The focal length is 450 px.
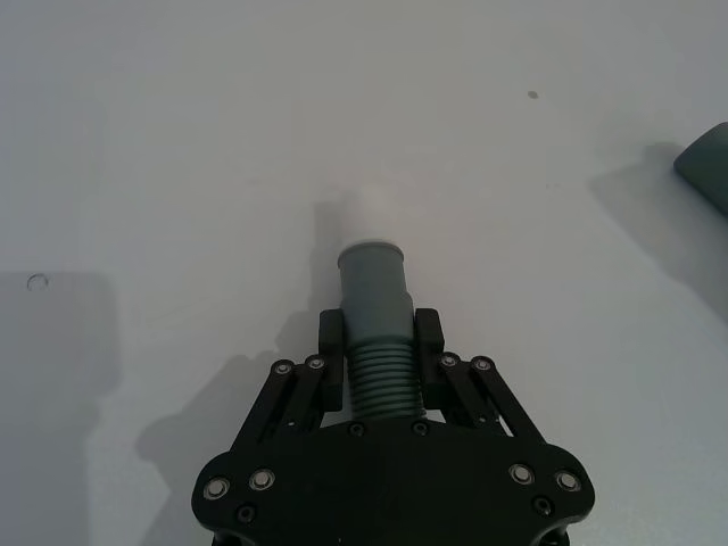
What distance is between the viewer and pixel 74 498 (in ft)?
0.409

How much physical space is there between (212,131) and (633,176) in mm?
201

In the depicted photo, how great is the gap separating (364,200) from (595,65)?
17.1 cm

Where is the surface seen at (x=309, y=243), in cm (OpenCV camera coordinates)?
(-2.0, -1.2, 16.7)

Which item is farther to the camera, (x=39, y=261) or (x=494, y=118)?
(x=494, y=118)

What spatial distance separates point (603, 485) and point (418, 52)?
205mm

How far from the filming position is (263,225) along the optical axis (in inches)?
6.56

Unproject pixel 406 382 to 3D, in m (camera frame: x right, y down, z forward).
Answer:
(0.014, 0.035, 0.145)

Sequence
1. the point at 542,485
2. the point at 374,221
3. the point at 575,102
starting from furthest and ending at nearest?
the point at 575,102 → the point at 374,221 → the point at 542,485

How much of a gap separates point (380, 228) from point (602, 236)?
0.106m

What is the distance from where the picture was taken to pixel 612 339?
18.0 centimetres

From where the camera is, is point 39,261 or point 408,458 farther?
point 39,261

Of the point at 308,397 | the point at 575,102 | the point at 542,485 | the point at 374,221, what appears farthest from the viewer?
the point at 575,102

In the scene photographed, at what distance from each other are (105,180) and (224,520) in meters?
0.128

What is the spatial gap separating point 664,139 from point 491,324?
16.3cm

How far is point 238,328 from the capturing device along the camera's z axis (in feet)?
0.496

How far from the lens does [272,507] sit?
0.303 ft

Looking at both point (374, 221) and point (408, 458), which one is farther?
point (374, 221)

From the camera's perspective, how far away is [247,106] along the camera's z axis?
0.616ft

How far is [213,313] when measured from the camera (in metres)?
0.151

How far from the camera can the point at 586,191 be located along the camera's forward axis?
21.1cm

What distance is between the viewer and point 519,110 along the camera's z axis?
223 mm

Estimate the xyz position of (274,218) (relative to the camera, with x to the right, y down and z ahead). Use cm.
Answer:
(-3.3, -2.1, 16.9)
